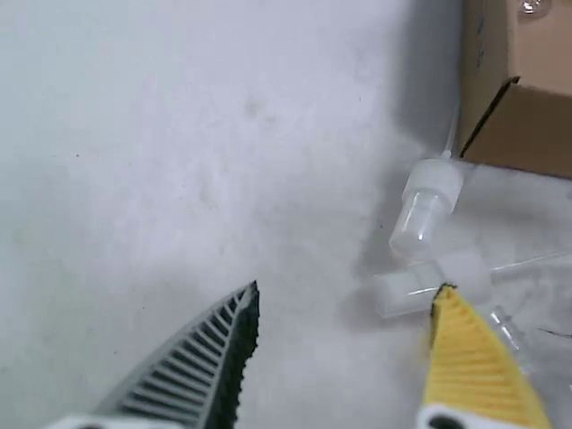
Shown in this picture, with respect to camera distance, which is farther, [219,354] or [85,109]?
[85,109]

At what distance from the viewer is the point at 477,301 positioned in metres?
0.16

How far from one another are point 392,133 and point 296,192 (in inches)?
2.26

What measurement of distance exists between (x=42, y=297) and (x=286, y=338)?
102mm

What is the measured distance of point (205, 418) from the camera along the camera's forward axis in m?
0.08

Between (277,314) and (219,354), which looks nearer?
(219,354)

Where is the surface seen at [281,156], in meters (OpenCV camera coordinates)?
(-0.002, -0.028, 0.194)

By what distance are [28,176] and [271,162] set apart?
0.11m

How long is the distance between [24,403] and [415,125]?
0.20m

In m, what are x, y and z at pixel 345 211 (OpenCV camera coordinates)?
(0.027, -0.001, 0.183)

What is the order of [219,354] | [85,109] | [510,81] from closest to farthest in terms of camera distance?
1. [219,354]
2. [510,81]
3. [85,109]

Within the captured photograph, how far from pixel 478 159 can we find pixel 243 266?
119mm

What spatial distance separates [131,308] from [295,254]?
7.1cm

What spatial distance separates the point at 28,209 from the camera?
18.4 centimetres

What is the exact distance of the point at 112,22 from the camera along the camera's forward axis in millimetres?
231

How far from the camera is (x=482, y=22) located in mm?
193

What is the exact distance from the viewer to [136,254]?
0.18m

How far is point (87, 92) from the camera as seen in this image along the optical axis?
21.0 cm

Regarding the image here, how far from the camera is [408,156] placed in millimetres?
194

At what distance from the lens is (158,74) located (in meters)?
0.21

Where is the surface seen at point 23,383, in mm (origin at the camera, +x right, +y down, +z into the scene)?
(-100, 65, 156)

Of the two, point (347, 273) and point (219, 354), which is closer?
point (219, 354)

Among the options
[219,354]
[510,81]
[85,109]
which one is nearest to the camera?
[219,354]
